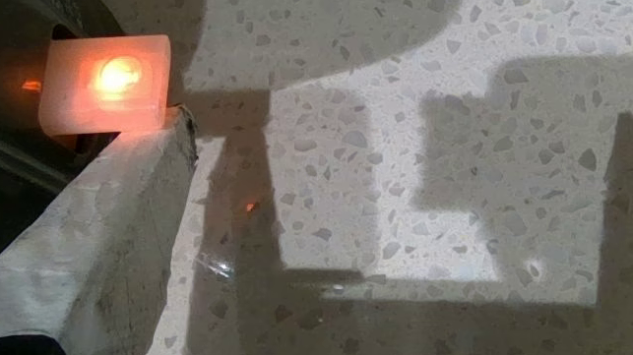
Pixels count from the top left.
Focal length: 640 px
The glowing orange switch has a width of 0.9 inches.
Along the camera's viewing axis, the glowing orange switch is 4.6 inches out.
